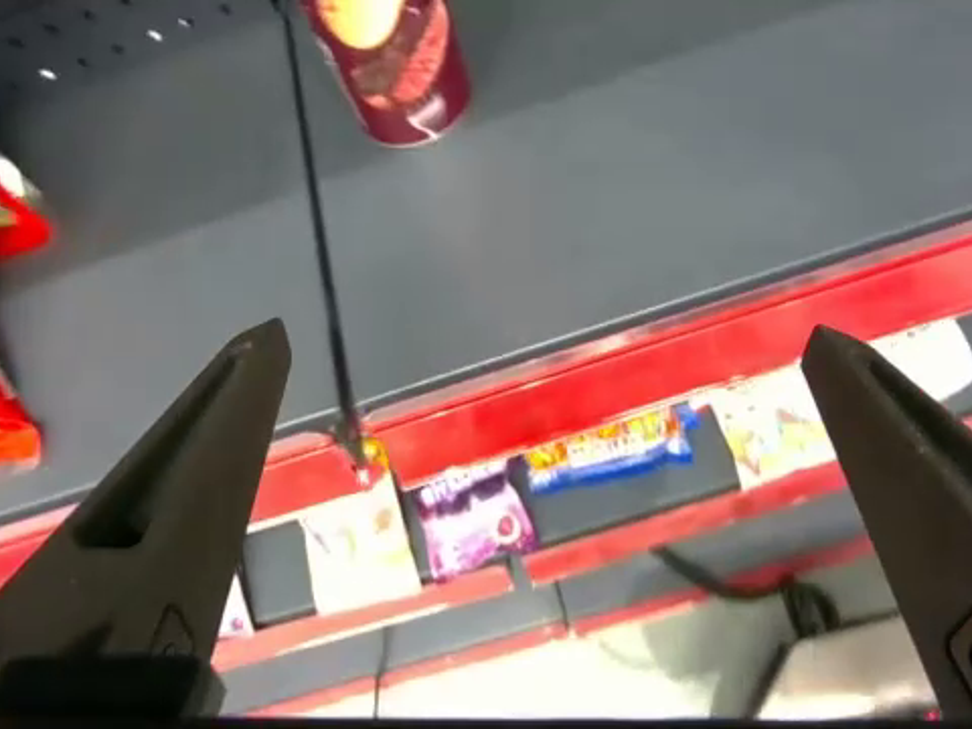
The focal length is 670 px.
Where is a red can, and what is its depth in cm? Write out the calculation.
Pixel: (387, 41)
Endpoints: (341, 79), (455, 41)
Span in the image = √((455 - 341)² + (79 - 41)²) = 120 px
Actual span ≈ 5.8 cm
Distance from the camera = focal length · actual span / span in the image = 670 · 5.8 / 120 = 32.4 cm
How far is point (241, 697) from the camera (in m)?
1.053
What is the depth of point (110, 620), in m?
0.069
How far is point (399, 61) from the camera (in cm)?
30.8
